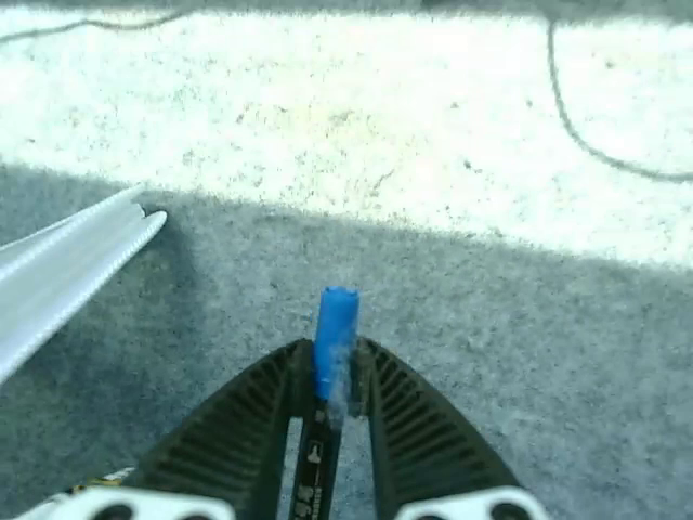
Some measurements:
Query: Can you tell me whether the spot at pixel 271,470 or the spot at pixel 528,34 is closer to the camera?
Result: The spot at pixel 271,470.
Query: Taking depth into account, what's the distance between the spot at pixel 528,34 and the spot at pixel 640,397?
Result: 6.0 in.
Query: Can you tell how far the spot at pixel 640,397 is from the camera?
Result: 7.4 in.
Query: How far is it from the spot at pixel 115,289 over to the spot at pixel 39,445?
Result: 3.4 in.
